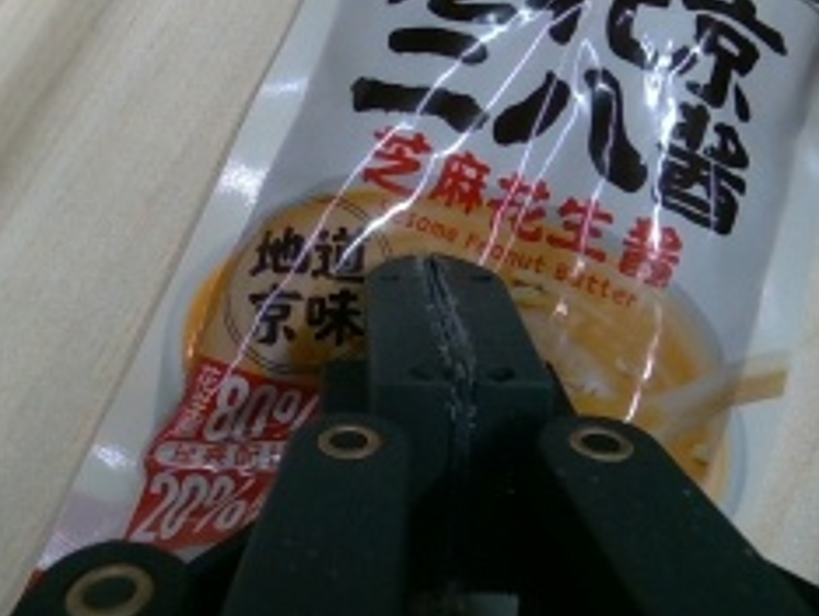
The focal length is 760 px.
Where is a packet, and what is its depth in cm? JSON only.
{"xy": [558, 103], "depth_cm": 10.5}
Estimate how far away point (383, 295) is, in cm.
8.4
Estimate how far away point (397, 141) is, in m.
0.104
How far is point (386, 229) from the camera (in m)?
0.100
